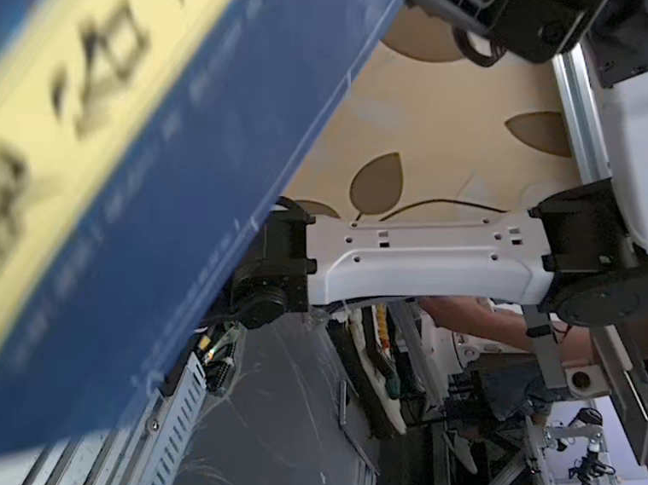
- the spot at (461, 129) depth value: 78.2 cm
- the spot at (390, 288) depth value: 50.7 cm
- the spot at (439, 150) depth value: 79.8 cm
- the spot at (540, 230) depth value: 49.3 cm
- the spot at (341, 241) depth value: 50.2 cm
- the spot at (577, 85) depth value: 71.5 cm
